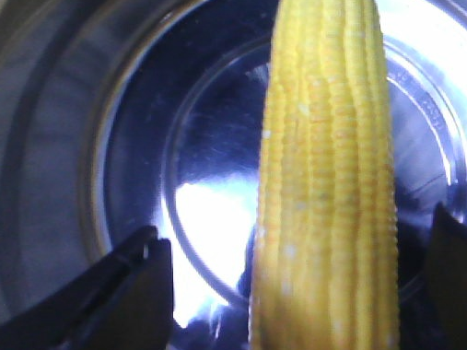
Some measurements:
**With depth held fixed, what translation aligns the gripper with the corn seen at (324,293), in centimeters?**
right: 0.6, down: 0.1

